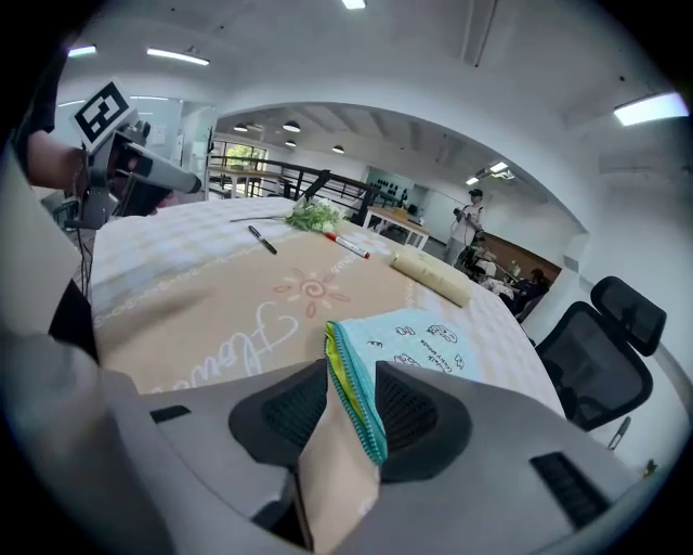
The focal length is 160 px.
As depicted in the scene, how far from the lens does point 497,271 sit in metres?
3.062

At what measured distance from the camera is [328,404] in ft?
0.408

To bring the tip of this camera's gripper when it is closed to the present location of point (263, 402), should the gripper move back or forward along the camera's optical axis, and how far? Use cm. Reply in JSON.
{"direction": "back", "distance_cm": 4.9}

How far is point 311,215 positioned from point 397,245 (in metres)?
0.375

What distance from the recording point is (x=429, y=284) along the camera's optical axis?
391 mm

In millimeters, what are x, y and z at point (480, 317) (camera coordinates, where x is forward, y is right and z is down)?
(367, 349, 98)

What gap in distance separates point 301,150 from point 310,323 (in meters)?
6.541

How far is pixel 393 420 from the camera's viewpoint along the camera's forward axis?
0.242ft

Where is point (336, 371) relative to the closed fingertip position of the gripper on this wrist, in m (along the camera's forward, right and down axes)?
(0.042, -0.007, 0.036)

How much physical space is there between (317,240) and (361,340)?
0.335 meters

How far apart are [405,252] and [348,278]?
219 mm

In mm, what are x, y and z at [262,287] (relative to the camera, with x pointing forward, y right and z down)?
(219, -126, 10)

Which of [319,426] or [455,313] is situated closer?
[319,426]

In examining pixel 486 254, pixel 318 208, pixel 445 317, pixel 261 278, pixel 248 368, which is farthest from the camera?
pixel 486 254

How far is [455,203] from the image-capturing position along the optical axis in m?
4.547

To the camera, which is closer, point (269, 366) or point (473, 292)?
point (269, 366)

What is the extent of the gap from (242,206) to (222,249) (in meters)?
0.375

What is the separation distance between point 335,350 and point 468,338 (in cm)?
27.4

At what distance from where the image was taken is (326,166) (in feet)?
15.536

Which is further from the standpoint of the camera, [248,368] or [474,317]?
[474,317]

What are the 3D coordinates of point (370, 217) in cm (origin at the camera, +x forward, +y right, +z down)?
(205.5, 27.1, -82.9)

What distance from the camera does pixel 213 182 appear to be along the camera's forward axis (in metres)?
3.516

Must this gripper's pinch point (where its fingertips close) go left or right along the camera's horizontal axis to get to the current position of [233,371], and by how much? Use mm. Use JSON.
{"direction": "left", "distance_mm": 99}

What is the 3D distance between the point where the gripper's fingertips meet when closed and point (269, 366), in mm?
81

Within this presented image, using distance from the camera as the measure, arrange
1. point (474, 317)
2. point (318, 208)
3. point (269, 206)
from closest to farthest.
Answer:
point (474, 317), point (318, 208), point (269, 206)

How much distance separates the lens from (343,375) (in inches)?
5.59

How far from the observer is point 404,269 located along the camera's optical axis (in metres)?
0.415
